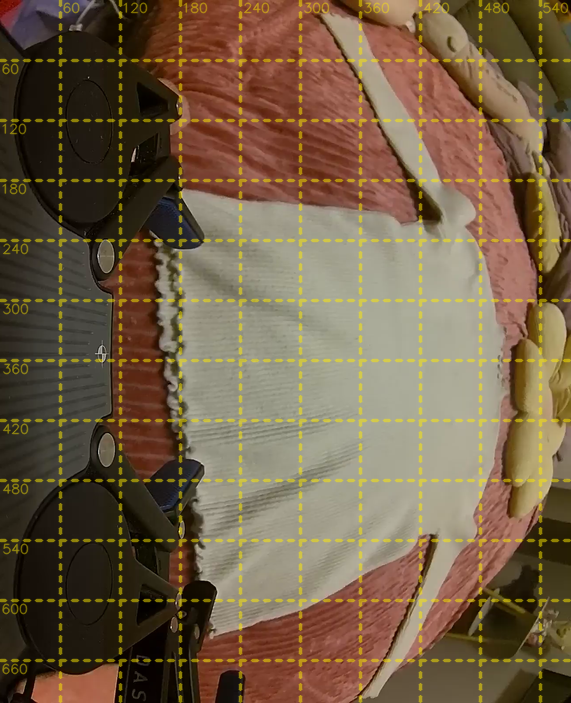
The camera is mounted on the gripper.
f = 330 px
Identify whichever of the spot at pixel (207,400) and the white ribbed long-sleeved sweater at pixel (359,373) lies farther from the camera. the white ribbed long-sleeved sweater at pixel (359,373)
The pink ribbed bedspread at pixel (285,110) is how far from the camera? 26.4 centimetres
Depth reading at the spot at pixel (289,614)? 25.8 centimetres
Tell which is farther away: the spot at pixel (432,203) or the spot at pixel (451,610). the spot at pixel (451,610)
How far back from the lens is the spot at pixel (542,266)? 68.8 centimetres
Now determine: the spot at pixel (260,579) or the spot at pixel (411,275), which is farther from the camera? the spot at pixel (411,275)
